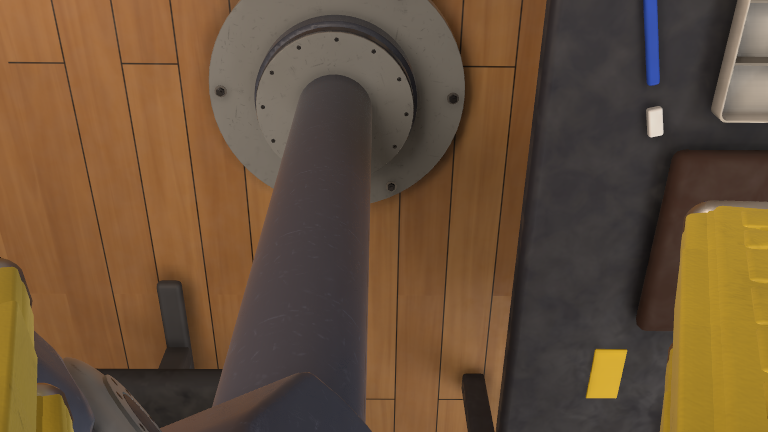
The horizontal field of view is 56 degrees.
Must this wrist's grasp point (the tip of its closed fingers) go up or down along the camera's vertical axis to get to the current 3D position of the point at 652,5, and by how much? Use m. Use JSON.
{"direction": "up", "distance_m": 0.244}

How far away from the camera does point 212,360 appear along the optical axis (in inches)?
75.90

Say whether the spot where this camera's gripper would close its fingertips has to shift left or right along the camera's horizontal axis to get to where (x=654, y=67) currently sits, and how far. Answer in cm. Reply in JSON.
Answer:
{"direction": "right", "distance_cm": 30.3}

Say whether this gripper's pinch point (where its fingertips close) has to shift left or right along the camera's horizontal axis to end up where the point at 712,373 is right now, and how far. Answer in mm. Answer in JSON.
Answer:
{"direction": "right", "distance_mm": 46}

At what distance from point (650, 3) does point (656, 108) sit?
12.1 centimetres

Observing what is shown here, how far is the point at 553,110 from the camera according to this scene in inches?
32.52

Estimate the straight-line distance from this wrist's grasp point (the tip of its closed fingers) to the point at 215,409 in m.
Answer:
0.45

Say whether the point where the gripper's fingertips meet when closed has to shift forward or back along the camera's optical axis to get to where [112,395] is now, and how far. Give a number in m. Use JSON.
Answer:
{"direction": "forward", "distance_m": 0.185}

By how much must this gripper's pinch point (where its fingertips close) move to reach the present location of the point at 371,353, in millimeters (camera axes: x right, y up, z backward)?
(-28, -346, -1774)

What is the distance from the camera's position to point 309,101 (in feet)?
4.25

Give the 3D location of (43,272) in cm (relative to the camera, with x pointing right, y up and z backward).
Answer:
(-84.6, -14.0, -178.8)

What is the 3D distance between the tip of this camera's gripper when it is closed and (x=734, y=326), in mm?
71

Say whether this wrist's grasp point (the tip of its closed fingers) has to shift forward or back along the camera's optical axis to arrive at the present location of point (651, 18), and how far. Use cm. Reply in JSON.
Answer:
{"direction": "forward", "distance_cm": 62.1}

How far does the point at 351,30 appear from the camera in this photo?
54.35 inches

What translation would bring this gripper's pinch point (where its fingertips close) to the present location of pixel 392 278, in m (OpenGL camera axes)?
(0.026, -0.135, -1.658)

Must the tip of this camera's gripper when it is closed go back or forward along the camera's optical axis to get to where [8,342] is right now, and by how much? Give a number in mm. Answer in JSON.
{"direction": "back", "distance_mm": 35}

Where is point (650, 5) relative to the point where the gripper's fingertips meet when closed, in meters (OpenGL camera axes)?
(0.286, 0.244, -0.615)

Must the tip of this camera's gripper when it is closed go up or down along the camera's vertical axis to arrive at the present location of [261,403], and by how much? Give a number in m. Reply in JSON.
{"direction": "down", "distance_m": 0.109}
